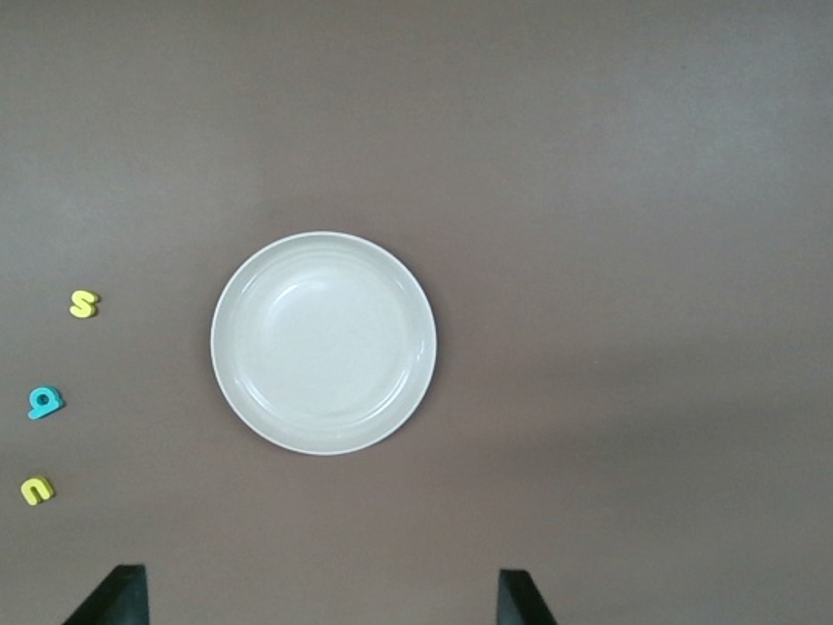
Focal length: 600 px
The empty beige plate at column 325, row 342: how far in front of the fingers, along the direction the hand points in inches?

15.2 inches

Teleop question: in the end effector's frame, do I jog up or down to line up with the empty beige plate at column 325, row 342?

up

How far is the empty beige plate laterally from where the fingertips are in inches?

0.9 inches left

